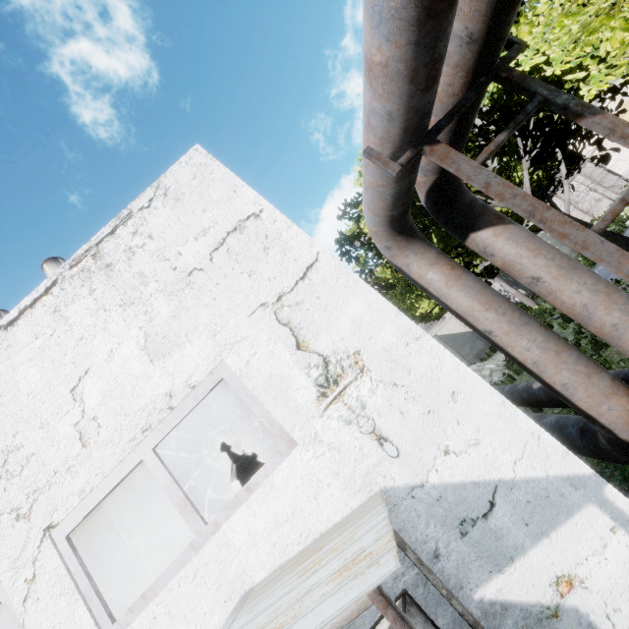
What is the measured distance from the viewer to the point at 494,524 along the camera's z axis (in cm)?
294

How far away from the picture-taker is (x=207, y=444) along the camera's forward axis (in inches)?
499

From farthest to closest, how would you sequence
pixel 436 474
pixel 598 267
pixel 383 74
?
pixel 598 267 → pixel 436 474 → pixel 383 74

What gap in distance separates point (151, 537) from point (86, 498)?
694 inches

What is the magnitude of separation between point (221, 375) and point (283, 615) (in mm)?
2303

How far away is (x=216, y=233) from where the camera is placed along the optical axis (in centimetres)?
428

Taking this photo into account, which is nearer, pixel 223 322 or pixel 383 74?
pixel 383 74

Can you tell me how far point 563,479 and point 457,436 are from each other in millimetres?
975

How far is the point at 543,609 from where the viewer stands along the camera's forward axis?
8.94 feet

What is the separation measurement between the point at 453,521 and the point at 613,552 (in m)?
1.33

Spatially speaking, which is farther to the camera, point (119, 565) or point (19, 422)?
point (119, 565)

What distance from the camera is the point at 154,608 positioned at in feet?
10.4

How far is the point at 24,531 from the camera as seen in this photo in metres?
3.57

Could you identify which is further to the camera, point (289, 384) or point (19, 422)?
point (19, 422)

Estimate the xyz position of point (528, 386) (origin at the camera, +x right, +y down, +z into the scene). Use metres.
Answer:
(4.87, 1.65, 7.17)

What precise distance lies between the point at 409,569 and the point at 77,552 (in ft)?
11.7

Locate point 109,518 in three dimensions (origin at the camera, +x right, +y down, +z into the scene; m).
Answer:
(-6.58, 6.55, 10.09)

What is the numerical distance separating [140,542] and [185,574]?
55.1 ft

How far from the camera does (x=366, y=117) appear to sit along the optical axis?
2.65m

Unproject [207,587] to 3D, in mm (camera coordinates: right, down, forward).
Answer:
(-1067, 2729, 3146)

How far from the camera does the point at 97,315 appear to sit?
420cm

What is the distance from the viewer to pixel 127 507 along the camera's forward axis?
10.6 meters

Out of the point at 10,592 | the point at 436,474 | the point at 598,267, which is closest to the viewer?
the point at 436,474
